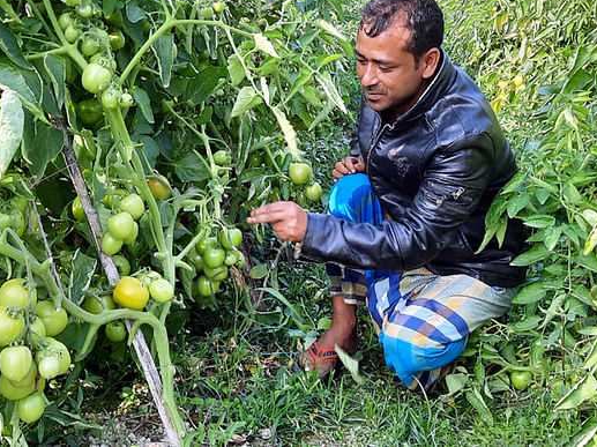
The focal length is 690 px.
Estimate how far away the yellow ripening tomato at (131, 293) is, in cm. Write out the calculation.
Edge pixels: (112, 293), (149, 293)
Real size ≈ 6.7 cm
Size in the image = 149 - 112 = 37 px
Distance from the camera = focal length × real size / size in the image = 690 × 6.7 / 37 = 124.9 cm
